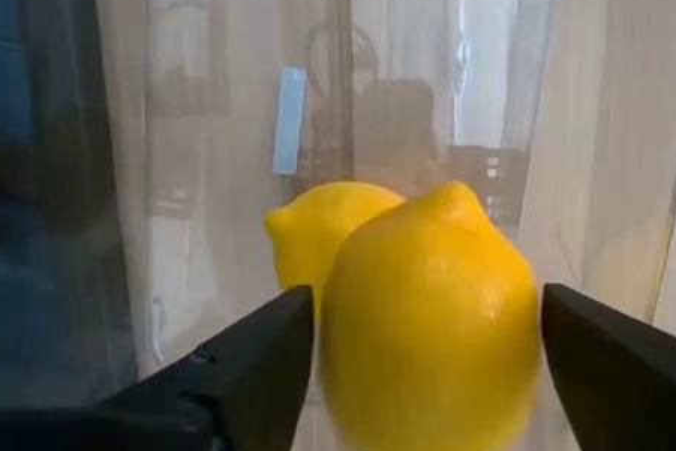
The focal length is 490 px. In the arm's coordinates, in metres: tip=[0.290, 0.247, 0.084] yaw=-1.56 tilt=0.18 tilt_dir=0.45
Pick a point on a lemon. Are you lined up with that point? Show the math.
Lemon: at (430, 346)
Where the gripper would land: (439, 307)
Gap right in the image ≈ -0.002 m
Gap up in the image ≈ 0.000 m
Image right, in the arm's axes = (cos(yaw), sin(yaw)) = (cos(-1.56), sin(-1.56)) = (0.011, -1.000)
Image up, in the arm's axes = (-sin(yaw), cos(yaw)) = (1.000, 0.011)
Move = gap right · image right + gap up · image up = -0.002 · (0.011, -1.000) + 0.000 · (1.000, 0.011) = (0.000, 0.002) m
New position = tip + move = (0.290, 0.247) + (0.000, 0.002) = (0.290, 0.249) m
Length of the move = √(0.000² + 0.002²) = 0.002 m
Lined up (within 0.02 m)? 0.002 < 0.02, so yes
